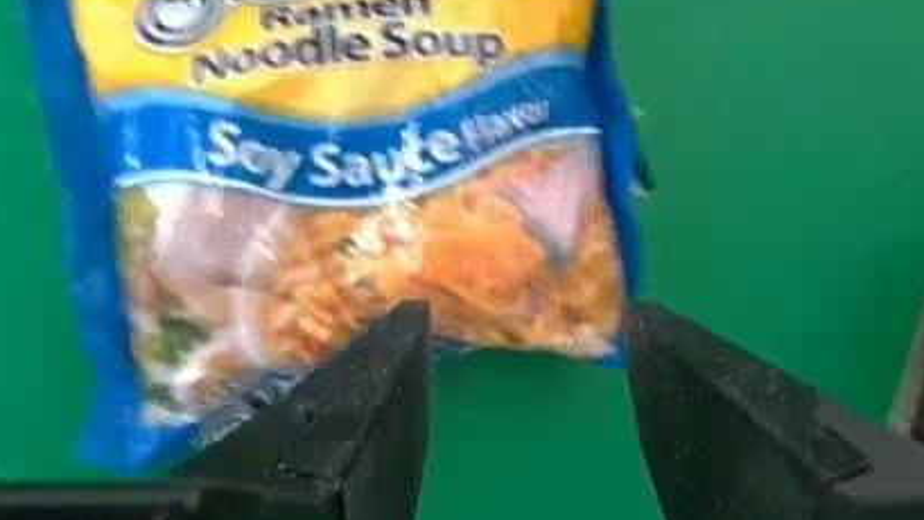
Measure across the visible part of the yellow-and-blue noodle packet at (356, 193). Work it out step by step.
Real size ≈ 13.1 cm
Edges: (70, 222), (630, 167)
Size in pixels = √((630 - 70)² + (222 - 167)²) = 563 px
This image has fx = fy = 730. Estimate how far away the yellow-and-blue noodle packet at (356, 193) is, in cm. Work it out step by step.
Depth = focal length · real size / size in pixels = 730 · 13.1 / 563 = 17.0 cm
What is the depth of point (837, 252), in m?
0.235
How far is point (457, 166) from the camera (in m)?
0.161
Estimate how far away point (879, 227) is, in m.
0.241
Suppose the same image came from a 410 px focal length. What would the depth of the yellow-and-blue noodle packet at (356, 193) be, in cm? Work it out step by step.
Depth = focal length · real size / size in pixels = 410 · 13.1 / 563 = 9.5 cm
